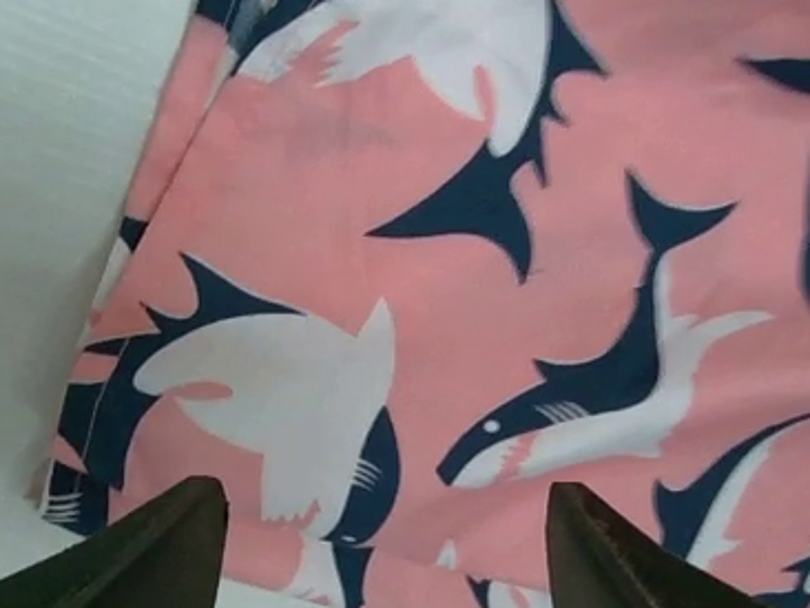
To line the gripper up with the cloth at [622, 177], it needs to move 7.6cm to the right.
